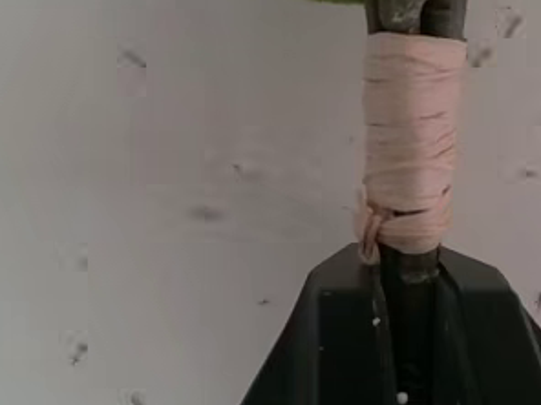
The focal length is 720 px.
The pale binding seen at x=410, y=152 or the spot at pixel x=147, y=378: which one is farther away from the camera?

the spot at pixel x=147, y=378

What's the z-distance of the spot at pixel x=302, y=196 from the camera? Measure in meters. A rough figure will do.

about 0.12 meters

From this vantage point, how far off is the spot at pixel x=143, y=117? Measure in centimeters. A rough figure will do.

about 12 centimeters

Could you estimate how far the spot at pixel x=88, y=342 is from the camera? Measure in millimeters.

about 124 millimeters

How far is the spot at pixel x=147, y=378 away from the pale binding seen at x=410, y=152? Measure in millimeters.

about 67 millimeters

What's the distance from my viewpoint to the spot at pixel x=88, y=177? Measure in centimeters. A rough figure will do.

about 12 centimeters

